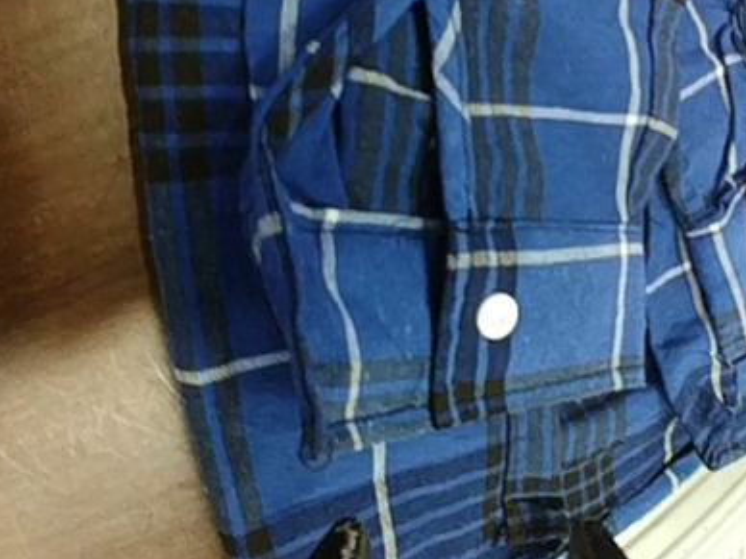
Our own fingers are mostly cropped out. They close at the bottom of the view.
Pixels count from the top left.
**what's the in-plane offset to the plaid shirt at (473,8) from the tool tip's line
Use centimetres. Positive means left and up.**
[+0.0, +6.9]

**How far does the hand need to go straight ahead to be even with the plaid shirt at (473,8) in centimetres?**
10.1

